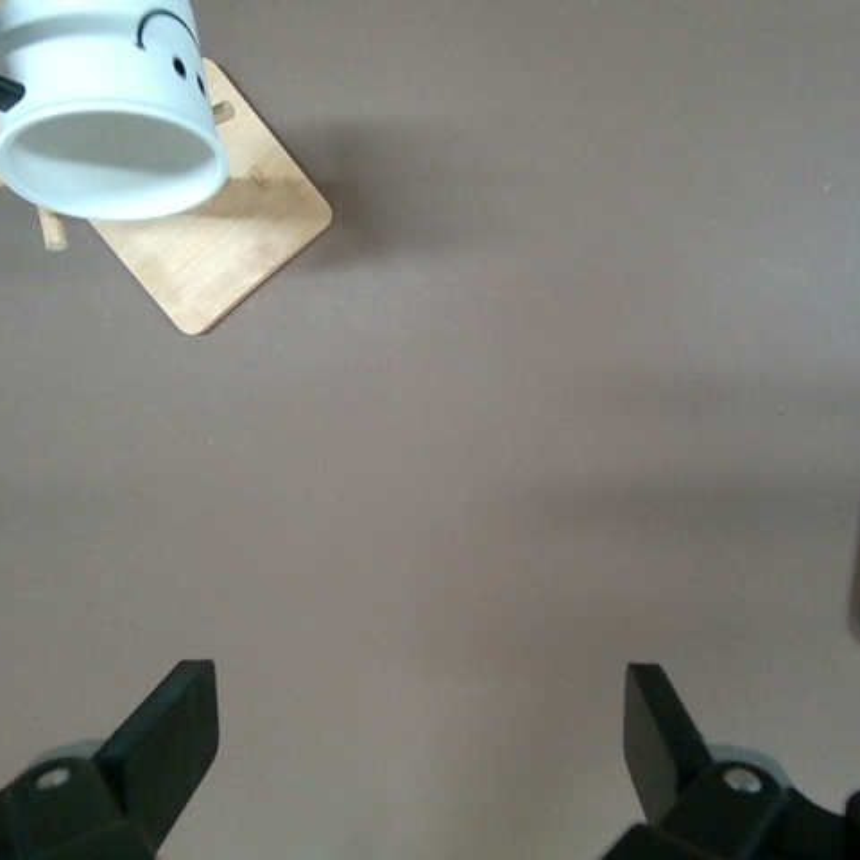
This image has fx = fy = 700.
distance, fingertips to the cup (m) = 0.257
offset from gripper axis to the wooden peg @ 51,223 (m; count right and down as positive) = [-0.197, -0.153]
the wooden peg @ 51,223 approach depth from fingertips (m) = 0.195
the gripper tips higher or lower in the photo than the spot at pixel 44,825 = higher
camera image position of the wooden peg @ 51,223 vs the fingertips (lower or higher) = higher
